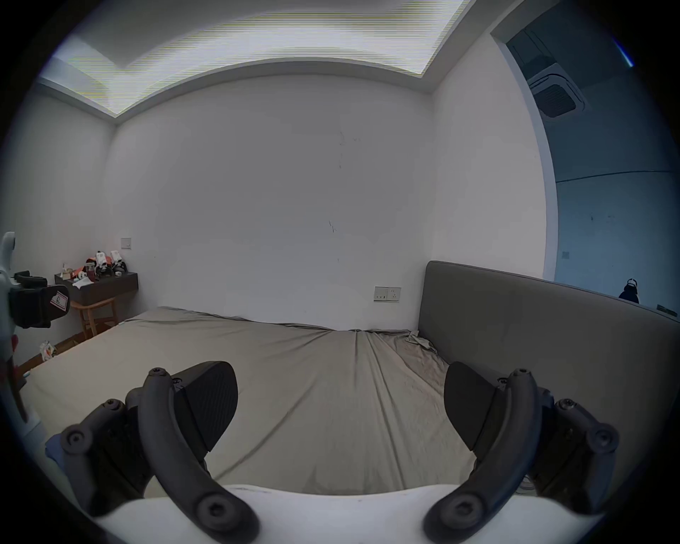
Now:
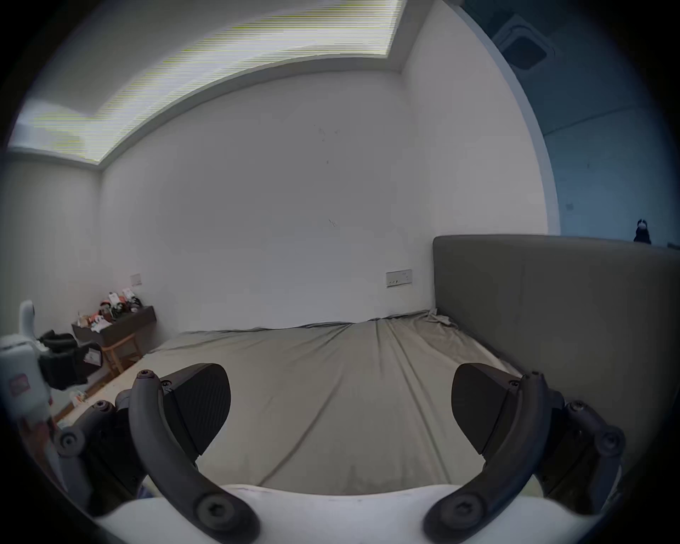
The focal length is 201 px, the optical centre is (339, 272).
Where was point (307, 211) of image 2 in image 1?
[310, 211]
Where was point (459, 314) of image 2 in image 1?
[440, 340]
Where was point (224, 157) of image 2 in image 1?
[239, 140]
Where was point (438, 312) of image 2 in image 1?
[419, 335]
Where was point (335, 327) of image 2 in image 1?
[315, 331]
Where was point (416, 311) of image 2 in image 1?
[398, 330]
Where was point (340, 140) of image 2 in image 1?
[356, 148]
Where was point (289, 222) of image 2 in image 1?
[290, 218]
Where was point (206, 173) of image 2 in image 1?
[218, 151]
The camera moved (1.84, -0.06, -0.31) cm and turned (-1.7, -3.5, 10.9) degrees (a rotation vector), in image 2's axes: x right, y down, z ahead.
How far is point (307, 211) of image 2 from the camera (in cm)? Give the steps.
Match in image 1: (310, 211)
Lens distortion: small
With the camera's turn undone = (310, 211) rotated by (1.7, 3.5, -10.9) degrees = (311, 210)
Shift in x = 311 − 307 = 4 px, too small to triangulate
Estimated depth ≈ 118.7 cm
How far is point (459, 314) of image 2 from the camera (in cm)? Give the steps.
Match in image 1: (440, 340)
Lens distortion: too large to triangulate
Estimated depth ≈ 95.7 cm
